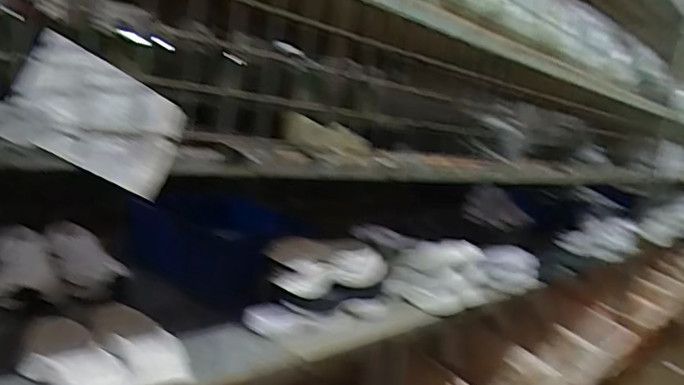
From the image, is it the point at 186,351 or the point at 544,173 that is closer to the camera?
the point at 186,351

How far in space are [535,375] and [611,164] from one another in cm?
100.2

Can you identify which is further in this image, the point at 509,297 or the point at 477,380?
the point at 477,380

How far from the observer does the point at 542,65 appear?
4.978ft

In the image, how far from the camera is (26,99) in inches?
23.12

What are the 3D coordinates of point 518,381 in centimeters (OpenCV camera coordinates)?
(71.1, 76.1, 210.8)

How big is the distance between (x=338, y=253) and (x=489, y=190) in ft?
5.17

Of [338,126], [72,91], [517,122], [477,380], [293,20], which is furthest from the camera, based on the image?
[477,380]

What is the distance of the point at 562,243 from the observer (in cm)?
227.3

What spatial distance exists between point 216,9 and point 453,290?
95.0 cm

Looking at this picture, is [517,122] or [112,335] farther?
[517,122]

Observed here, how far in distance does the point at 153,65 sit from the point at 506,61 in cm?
95.6

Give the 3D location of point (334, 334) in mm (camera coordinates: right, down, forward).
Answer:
(-18, 316, 1156)

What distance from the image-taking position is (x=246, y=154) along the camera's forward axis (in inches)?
33.05

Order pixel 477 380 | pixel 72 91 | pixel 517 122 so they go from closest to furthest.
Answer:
pixel 72 91, pixel 517 122, pixel 477 380

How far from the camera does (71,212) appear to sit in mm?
1669

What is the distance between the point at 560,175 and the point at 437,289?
670mm

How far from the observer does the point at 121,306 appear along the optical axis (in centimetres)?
105.3

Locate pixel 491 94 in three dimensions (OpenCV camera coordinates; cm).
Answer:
(37.4, -24.5, 131.0)

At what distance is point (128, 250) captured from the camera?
1610 mm

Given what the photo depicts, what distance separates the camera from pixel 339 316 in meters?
1.22

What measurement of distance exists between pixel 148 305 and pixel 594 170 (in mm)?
1994

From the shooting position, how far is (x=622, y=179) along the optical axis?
255.1cm
